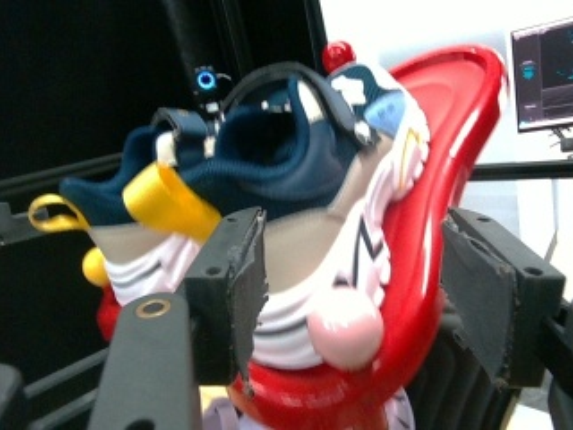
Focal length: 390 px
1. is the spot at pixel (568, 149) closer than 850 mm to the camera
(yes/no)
No.
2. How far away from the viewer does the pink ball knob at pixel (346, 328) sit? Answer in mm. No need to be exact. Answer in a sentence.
The distance between the lens and the pink ball knob at pixel (346, 328) is 146 mm.
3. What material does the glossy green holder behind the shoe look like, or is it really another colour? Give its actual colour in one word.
Red
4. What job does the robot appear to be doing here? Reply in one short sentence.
The gripper seems to be handling shoes on a rack.
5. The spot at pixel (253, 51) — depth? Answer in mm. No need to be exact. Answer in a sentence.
Along the camera's viewing axis, the spot at pixel (253, 51) is 1494 mm out.
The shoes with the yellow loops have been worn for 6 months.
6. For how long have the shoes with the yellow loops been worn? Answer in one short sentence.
They have been worn for 6 months.
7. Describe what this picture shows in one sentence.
A dark gripper is close to a pair of navy, beige and white shoes with yellow loops, resting against a glossy red holder with ball-shaped knobs, with a monitor in the background.
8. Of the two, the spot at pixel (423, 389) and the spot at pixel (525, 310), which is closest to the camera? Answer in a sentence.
Comparing the spot at pixel (423, 389) and the spot at pixel (525, 310), the smaller distance from the camera belongs to the spot at pixel (525, 310).
